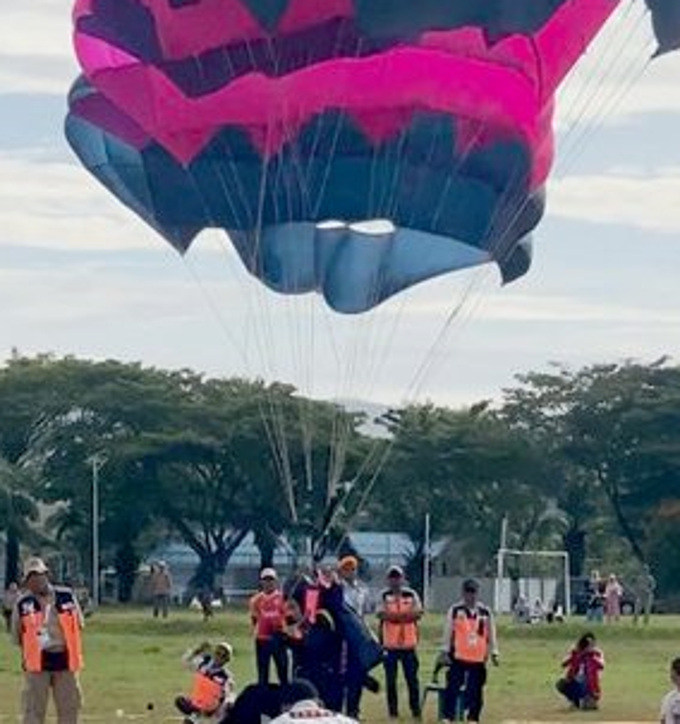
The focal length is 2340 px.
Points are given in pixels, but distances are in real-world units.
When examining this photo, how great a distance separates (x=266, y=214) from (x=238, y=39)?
6.79ft

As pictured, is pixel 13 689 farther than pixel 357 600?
Yes

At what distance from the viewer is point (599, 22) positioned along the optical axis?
1604 cm

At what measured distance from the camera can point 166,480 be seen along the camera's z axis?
203 feet

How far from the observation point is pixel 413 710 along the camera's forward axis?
19.7 metres

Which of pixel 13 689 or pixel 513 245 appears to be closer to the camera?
pixel 513 245

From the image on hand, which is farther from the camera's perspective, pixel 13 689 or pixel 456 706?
pixel 13 689

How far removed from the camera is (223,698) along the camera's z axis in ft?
48.3

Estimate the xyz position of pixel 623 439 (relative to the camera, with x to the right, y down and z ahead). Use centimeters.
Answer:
(786, 215, 6509)

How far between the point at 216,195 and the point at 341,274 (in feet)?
4.16

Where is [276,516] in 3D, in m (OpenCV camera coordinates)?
(-1.70, 4.14, 62.79)

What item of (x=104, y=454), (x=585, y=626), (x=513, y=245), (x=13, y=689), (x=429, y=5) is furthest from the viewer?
(x=104, y=454)

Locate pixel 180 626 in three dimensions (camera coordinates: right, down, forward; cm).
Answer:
(-305, 506, 4480)

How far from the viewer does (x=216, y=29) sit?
597 inches

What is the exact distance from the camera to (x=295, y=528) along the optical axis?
52.5 ft

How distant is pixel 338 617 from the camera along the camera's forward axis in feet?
49.9

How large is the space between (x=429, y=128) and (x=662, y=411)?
4917 centimetres

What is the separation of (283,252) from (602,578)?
51.2 meters

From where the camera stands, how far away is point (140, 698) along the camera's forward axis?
2171 centimetres

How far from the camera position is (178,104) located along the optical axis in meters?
16.1

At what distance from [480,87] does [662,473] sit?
4974 cm

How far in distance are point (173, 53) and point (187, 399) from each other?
4796cm

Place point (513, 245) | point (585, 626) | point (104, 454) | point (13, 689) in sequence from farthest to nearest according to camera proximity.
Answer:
point (104, 454) → point (585, 626) → point (13, 689) → point (513, 245)
